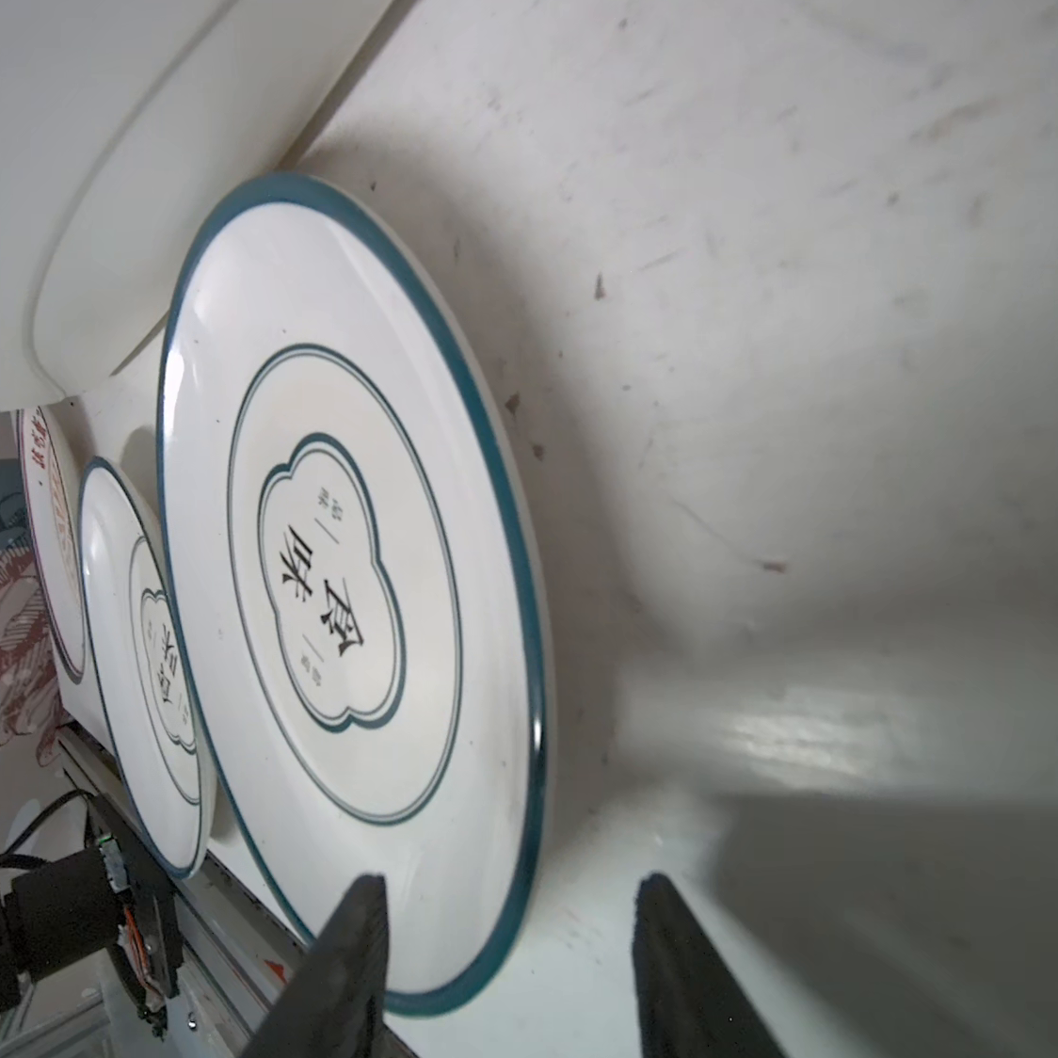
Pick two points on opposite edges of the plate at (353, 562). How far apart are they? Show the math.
Physical span ≈ 16.0 cm
Edge pixels: (286, 174), (427, 1014)
Apparent span = √((427 − 286)² + (1014 − 174)²) = 852 px
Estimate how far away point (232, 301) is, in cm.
16.4
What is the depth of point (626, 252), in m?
0.088
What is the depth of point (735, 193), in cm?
7.6
